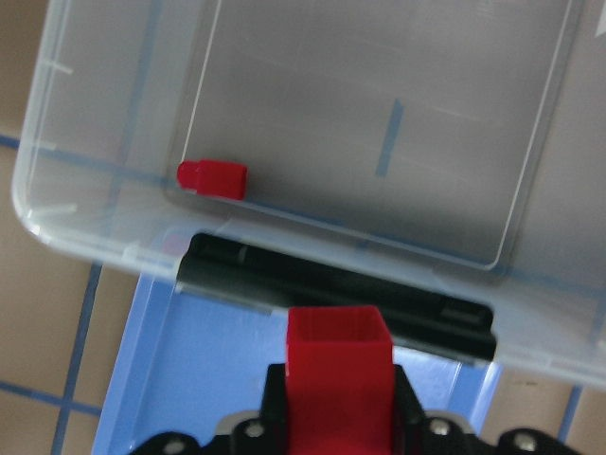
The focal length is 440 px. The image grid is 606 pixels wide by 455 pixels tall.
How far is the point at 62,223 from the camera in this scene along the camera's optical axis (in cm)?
25.0

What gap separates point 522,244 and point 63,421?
18.62 inches

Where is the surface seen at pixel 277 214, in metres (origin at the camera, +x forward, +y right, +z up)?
(0.406, -0.027, 0.011)

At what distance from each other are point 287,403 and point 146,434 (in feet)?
1.19

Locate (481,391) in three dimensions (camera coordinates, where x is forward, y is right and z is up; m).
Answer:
(0.399, 0.159, -0.151)

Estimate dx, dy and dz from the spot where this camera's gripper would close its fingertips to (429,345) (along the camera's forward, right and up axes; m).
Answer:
(0.078, 0.055, -0.006)

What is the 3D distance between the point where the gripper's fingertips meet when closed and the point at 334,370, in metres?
0.03

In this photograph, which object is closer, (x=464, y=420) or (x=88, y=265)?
(x=464, y=420)

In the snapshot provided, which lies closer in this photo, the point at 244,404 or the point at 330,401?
the point at 330,401

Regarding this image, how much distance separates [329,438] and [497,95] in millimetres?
364

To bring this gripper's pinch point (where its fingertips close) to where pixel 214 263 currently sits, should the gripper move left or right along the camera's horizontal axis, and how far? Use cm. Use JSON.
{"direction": "left", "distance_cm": 6.3}

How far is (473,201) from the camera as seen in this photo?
1.333 feet

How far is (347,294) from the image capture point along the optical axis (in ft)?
0.79

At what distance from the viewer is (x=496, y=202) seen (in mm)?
407

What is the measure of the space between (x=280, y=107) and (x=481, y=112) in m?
0.18

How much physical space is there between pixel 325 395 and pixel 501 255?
329mm

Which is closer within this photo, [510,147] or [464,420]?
[464,420]

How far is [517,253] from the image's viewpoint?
41.1cm

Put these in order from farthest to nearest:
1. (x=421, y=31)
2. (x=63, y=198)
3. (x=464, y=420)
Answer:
(x=421, y=31) > (x=63, y=198) > (x=464, y=420)

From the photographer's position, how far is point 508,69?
1.304 feet

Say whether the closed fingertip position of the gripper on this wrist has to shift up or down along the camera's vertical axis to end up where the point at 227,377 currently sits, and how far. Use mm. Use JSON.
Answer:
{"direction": "down", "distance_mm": 86}

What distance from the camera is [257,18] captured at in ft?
1.29

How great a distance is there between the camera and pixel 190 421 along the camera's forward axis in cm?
42.3

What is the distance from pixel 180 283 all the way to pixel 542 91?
1.183ft

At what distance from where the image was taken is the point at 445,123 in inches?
15.78

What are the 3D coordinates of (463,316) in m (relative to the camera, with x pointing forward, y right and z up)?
(0.243, 0.087, -0.049)

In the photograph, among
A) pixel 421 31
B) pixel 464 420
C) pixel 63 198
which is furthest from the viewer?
pixel 421 31
